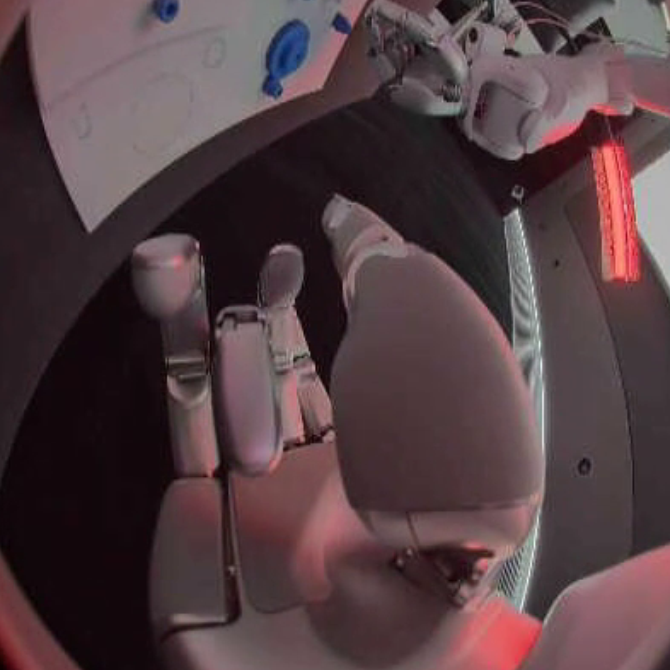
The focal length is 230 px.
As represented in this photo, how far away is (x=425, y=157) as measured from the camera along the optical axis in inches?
60.19

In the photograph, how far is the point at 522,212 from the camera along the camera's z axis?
6.340 ft

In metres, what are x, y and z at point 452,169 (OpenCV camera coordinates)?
(1.100, -1.220, 1.744)

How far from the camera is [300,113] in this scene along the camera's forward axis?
0.353 metres

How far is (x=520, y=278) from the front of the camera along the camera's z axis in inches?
64.45

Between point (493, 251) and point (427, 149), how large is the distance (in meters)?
0.993

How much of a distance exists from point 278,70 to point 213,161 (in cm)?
12.7

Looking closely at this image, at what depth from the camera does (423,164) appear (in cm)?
149.0

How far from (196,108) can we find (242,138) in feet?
0.428

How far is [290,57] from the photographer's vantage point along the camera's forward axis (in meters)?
0.174

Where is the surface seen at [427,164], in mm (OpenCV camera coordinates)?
(724, -1064, 1514)

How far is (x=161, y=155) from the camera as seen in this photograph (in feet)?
0.506

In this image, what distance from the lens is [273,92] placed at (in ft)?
0.683

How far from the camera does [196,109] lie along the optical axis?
15.2 centimetres

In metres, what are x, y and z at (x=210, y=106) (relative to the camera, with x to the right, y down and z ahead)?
(-0.128, -0.179, 0.164)
